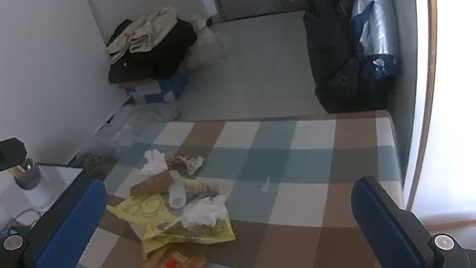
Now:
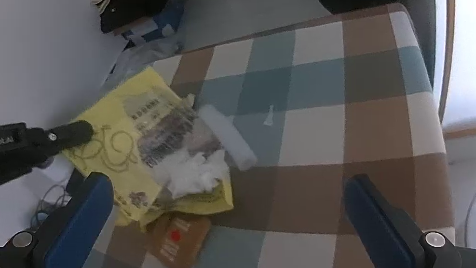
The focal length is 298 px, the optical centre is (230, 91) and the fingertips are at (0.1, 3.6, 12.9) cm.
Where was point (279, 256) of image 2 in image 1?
out of view
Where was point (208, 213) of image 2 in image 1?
[211, 243]
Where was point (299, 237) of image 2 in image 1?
out of view
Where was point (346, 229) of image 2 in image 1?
out of view
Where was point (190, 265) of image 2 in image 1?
out of view
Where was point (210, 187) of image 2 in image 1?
[214, 223]
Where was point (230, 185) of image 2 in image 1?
[230, 224]
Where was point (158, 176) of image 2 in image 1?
[175, 210]
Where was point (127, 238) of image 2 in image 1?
[123, 262]
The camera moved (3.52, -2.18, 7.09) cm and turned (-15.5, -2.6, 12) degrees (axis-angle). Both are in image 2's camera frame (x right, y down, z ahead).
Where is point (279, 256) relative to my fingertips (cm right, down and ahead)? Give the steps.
Same point in image 1: out of view, so can't triangulate
Depth by eye ≈ 21.3 cm
Right of the camera ≈ 3.9 cm
Down from the camera ≈ 13.4 cm
From the fingertips = (right, down, depth) - fingertips = (3.9, 13.4, 21.3) - (0.1, 3.6, 12.9) = (3.8, 9.8, 8.4) cm
Between the fingers? no
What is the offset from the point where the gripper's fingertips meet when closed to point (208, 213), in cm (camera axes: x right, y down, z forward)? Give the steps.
Same point in image 1: (211, 243)
Lens distortion: too large to triangulate
Depth by eye ≈ 25.8 cm
Right of the camera ≈ -2.1 cm
Down from the camera ≈ 11.2 cm
From the fingertips = (right, down, depth) - fingertips = (-2.1, 11.2, 25.8) - (0.1, 3.6, 12.9) = (-2.2, 7.6, 12.9) cm
Between the fingers? no
